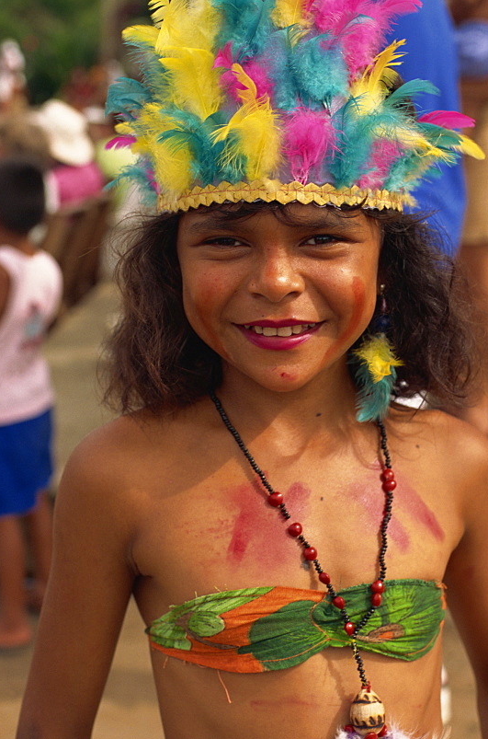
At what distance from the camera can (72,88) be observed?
1689 cm

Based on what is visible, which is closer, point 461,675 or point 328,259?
point 328,259

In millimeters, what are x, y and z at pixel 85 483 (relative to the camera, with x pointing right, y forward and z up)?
(-230, 1465, -165)

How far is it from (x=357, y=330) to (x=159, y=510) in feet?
1.27

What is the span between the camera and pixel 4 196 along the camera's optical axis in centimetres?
370

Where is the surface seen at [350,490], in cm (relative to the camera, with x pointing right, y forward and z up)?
(16, 152, -18)

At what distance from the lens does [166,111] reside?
1.37m

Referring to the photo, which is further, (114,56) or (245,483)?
(114,56)

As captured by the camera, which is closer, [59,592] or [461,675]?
[59,592]

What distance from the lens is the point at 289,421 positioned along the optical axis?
1550 mm

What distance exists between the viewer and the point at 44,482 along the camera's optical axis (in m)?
3.74

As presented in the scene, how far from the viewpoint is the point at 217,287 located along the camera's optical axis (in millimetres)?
1385

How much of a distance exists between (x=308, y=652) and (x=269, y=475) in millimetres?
262

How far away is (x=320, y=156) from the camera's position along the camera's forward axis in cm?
135

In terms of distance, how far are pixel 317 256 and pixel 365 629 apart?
537mm

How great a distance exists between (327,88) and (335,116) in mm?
38

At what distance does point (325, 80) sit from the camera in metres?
1.34

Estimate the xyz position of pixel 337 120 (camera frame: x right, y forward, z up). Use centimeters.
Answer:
(13, 136, 34)

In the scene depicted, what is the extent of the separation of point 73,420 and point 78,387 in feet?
1.76

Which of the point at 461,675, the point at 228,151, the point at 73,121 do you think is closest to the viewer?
the point at 228,151

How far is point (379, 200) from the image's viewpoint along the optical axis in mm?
1419

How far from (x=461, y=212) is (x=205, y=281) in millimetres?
1326

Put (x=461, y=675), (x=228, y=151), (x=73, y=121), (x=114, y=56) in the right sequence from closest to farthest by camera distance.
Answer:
1. (x=228, y=151)
2. (x=461, y=675)
3. (x=73, y=121)
4. (x=114, y=56)
